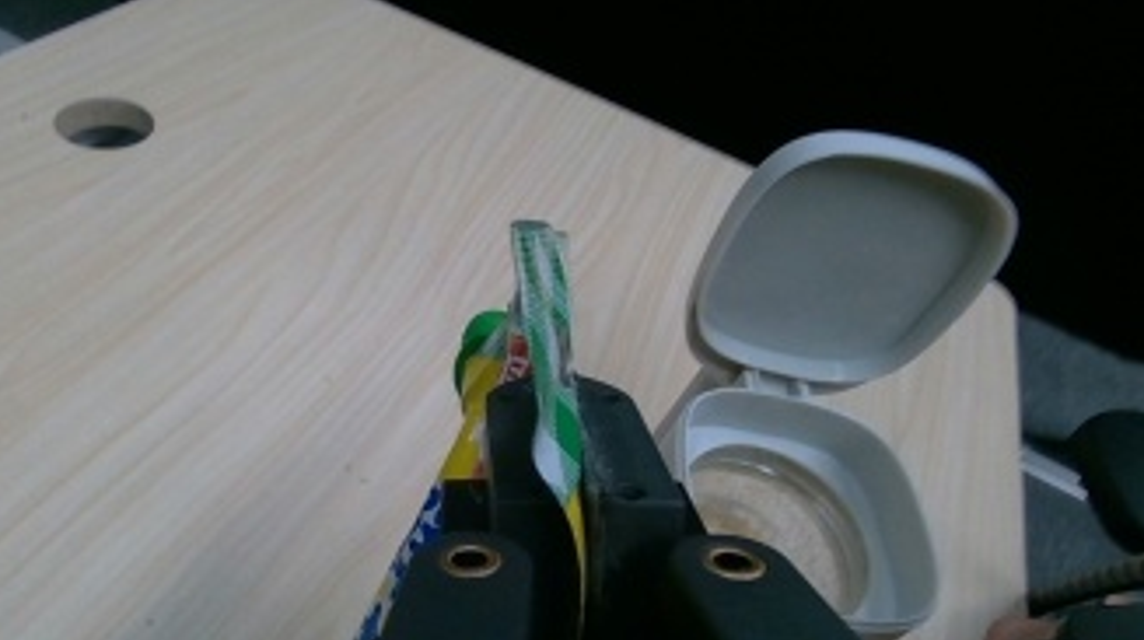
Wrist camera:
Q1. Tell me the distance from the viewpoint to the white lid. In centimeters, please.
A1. Approx. 20.7 cm

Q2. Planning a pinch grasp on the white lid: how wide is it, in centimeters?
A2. Approx. 7.6 cm

